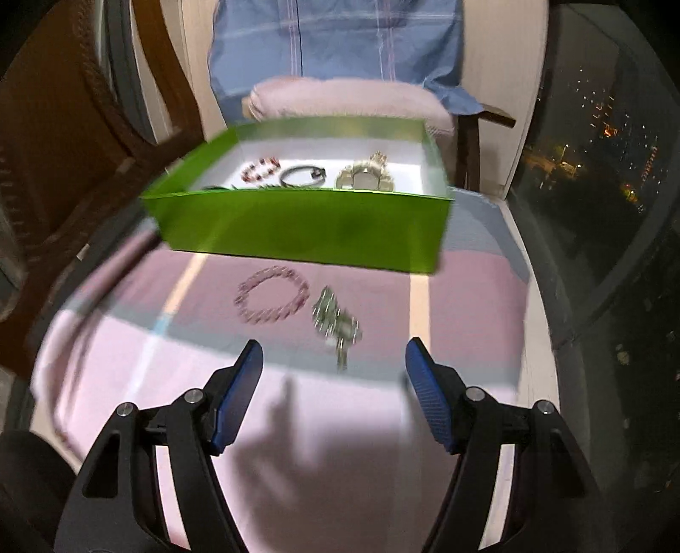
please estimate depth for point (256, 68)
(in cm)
Looks like 69.7cm.
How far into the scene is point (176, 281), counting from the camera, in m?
Around 0.217m.
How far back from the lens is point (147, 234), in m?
Approximately 0.236m.
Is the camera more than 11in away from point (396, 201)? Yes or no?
no
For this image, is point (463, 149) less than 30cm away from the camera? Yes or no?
no
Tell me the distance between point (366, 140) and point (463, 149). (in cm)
Around 67.0cm, point to point.
